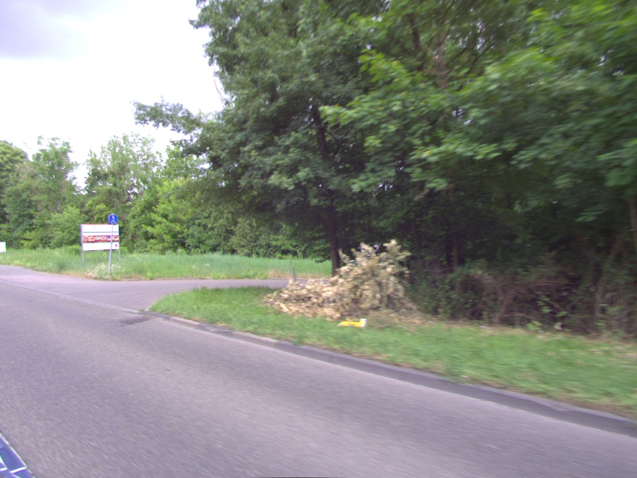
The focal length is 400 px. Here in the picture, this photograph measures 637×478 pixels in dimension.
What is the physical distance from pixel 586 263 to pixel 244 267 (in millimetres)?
16287

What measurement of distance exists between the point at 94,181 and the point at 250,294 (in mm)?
56153

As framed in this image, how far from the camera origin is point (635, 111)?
5001mm

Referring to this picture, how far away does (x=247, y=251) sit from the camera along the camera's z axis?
3320 centimetres

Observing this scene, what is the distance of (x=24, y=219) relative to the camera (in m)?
64.8

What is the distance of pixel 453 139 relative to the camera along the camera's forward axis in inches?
248

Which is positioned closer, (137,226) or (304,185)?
(304,185)

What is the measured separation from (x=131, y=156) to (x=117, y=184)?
4.38 meters

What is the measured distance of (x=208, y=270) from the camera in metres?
20.4

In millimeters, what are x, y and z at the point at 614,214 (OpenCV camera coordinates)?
(5319, -420, 7411)

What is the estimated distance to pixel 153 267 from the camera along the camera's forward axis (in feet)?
64.7

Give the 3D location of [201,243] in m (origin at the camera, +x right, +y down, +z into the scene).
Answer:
(-11.53, 0.45, 38.48)

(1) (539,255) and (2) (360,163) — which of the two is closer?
(1) (539,255)

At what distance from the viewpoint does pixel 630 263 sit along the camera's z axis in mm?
7428

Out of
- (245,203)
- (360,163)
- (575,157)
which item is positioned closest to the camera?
(575,157)

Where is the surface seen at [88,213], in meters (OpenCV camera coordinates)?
(-33.47, -3.56, 56.35)

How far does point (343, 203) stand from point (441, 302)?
10.5 ft

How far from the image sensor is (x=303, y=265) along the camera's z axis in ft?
79.0

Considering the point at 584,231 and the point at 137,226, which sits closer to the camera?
the point at 584,231

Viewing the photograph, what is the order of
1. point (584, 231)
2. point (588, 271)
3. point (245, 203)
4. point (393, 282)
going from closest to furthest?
point (393, 282) < point (588, 271) < point (584, 231) < point (245, 203)

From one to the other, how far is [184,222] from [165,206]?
300 centimetres

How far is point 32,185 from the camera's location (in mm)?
66112

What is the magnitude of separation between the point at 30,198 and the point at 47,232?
561cm
